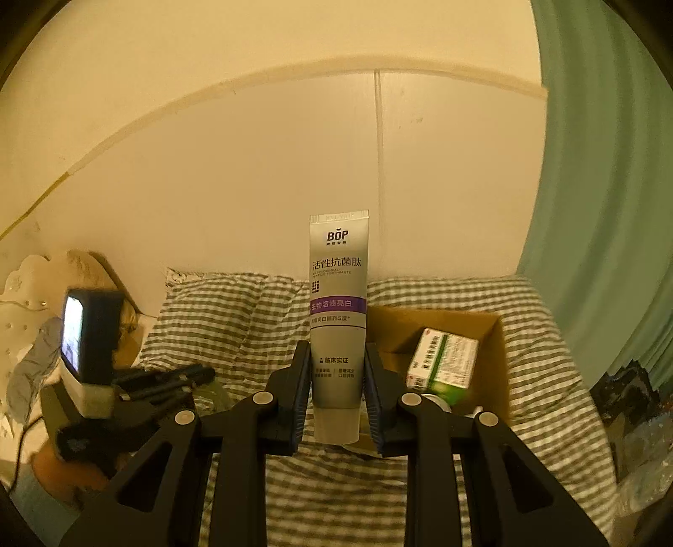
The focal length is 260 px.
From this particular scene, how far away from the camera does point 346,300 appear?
112 millimetres

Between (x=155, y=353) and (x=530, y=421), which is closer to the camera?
(x=530, y=421)

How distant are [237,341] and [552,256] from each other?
74.0 cm

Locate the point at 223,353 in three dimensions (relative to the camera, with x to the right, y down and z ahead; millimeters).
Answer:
(-213, 135, 440)

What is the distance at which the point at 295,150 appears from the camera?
0.396m

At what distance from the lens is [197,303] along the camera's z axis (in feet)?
1.552

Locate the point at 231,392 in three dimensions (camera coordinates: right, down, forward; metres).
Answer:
(-0.179, 0.188, 0.383)

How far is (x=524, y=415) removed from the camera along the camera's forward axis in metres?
0.261

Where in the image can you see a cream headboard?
(38,277)

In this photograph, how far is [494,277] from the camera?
0.494 m

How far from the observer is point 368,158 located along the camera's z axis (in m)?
0.393

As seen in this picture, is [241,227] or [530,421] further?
[241,227]

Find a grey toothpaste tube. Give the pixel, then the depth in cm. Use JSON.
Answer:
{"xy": [339, 302], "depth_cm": 11.1}

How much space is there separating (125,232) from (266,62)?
1.889 ft

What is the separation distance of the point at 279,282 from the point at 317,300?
0.415 m

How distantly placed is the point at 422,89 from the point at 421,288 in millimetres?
348

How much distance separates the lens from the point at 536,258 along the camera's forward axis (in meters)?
0.473

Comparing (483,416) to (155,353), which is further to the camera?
(155,353)

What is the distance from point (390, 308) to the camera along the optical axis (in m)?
0.348
